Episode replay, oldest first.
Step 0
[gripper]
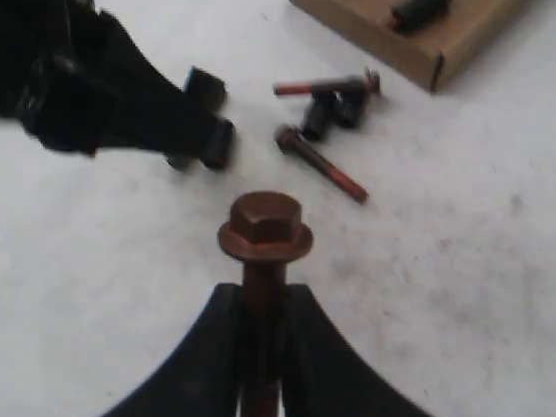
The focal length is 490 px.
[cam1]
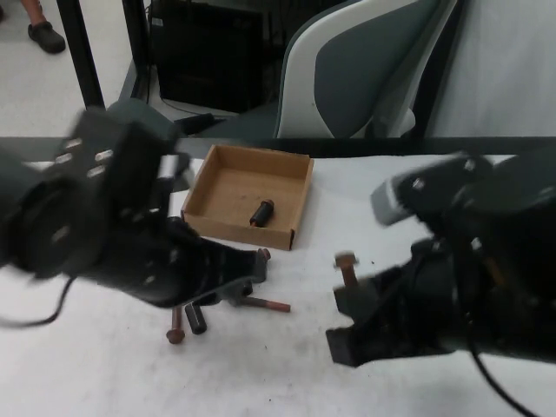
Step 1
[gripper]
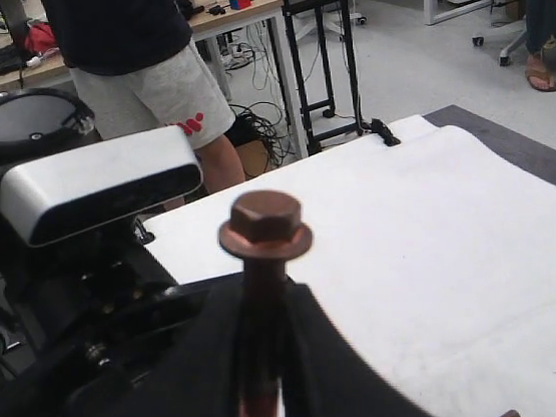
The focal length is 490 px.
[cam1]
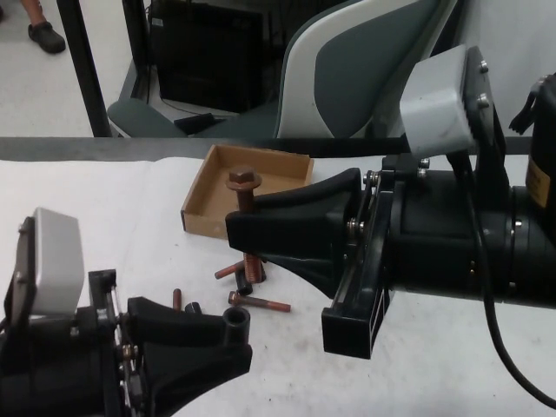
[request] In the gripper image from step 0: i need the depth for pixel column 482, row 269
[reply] I'd estimate 30.4 cm.
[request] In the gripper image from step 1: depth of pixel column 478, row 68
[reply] 262.9 cm from the camera.
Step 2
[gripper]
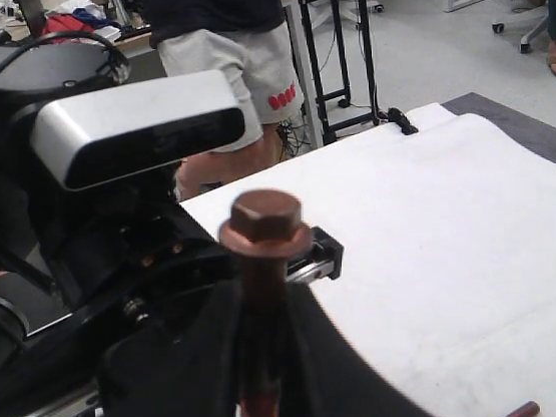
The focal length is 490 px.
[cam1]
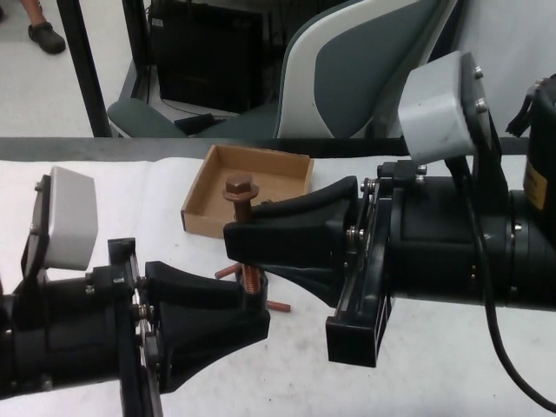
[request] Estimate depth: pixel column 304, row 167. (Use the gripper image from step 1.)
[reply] Roughly 76.1 cm from the viewpoint.
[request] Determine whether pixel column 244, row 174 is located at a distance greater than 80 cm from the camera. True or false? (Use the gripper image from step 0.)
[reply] false
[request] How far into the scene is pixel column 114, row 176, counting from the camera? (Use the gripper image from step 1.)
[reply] Its depth is about 17.8 cm.
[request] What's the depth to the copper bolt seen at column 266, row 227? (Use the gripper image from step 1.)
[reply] I'd estimate 10.0 cm.
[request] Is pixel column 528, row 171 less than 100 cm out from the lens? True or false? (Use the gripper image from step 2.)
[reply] true
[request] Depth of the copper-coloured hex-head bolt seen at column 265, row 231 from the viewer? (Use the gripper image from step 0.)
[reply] Roughly 10.1 cm from the viewpoint.
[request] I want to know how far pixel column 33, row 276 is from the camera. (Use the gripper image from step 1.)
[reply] It's about 21.8 cm away.
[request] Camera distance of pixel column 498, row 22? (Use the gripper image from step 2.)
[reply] Its depth is about 291.6 cm.
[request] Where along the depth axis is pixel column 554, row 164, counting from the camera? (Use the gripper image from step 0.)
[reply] I'd say 32.3 cm.
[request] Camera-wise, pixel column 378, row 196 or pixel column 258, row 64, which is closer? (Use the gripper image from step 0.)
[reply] Should be pixel column 378, row 196.
